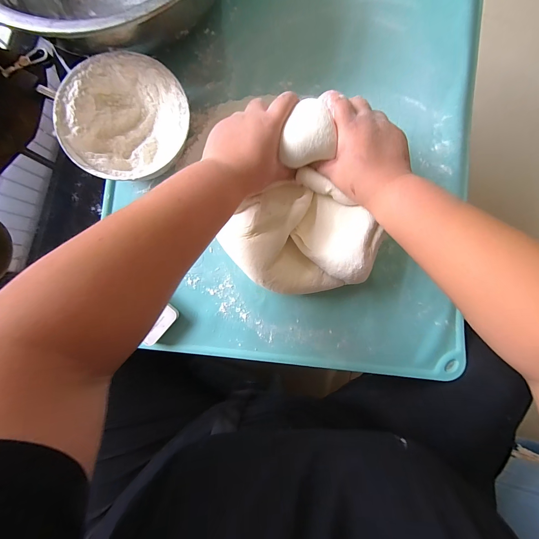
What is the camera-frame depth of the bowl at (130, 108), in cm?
33.5
